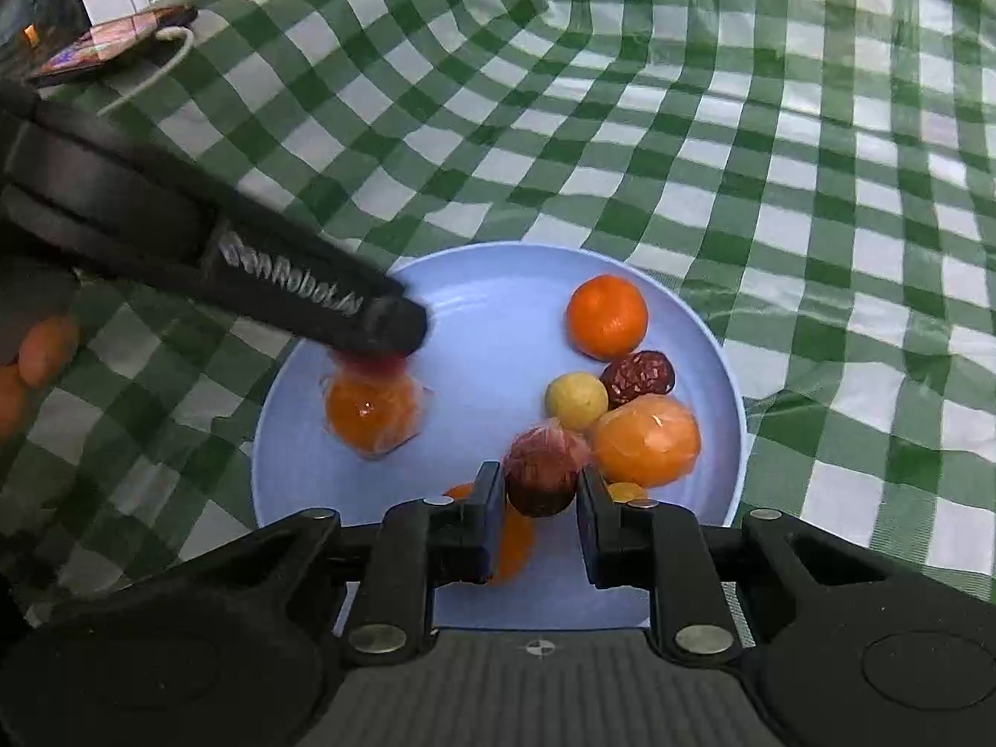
Which thirds line would the green checked cloth @ (844, 149) have to cross the centre of the frame to reach: right or left?
A: left
B: right
-> A
If the green checked cloth @ (844, 149) is the target, which direction of camera turn would worsen the aim, right or left?
A: left
B: right
-> A
